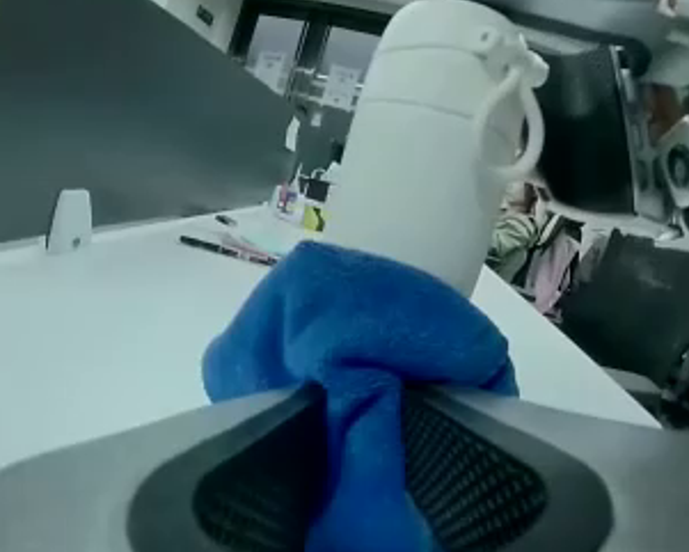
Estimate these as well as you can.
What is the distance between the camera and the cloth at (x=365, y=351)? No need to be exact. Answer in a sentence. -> In this image, the depth of the cloth at (x=365, y=351) is roughly 9 cm.
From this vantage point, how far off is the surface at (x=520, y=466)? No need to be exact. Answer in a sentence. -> The depth of the surface at (x=520, y=466) is 7 cm.
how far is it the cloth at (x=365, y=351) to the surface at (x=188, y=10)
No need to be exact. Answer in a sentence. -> A straight line from the cloth at (x=365, y=351) to the surface at (x=188, y=10) would be 366 cm long.
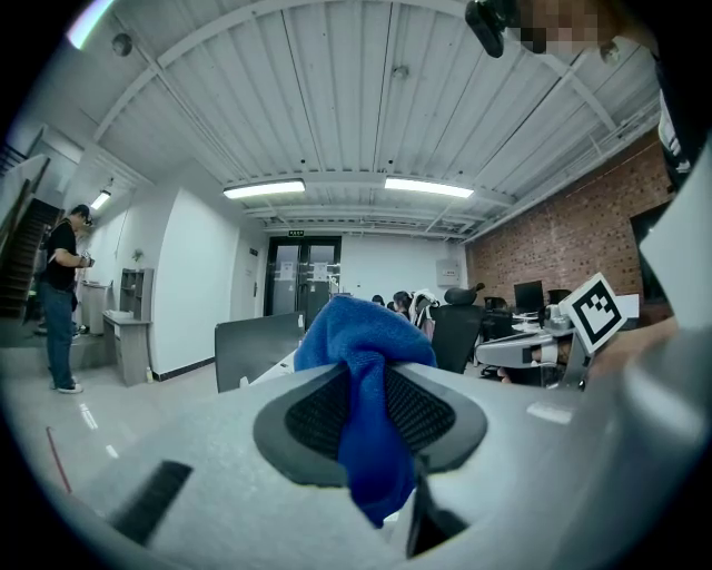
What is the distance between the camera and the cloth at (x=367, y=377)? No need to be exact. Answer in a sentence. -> In this image, the depth of the cloth at (x=367, y=377) is roughly 9 cm.
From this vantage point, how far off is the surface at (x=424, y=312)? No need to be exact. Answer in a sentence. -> The depth of the surface at (x=424, y=312) is 191 cm.
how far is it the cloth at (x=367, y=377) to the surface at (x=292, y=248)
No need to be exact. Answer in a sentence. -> A straight line from the cloth at (x=367, y=377) to the surface at (x=292, y=248) would be 443 cm long.
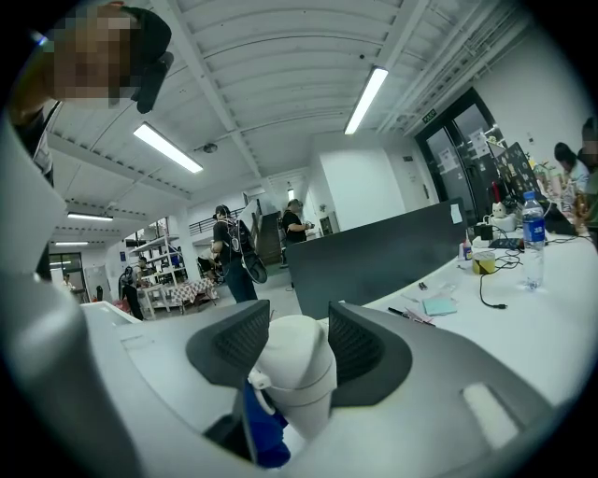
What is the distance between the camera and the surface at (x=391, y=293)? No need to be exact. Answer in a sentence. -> In this image, the depth of the surface at (x=391, y=293) is roughly 40 cm.
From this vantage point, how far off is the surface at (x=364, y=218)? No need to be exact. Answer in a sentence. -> The depth of the surface at (x=364, y=218) is 234 cm.
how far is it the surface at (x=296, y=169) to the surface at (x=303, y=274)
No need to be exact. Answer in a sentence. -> A straight line from the surface at (x=296, y=169) to the surface at (x=303, y=274) would be 352 cm long.
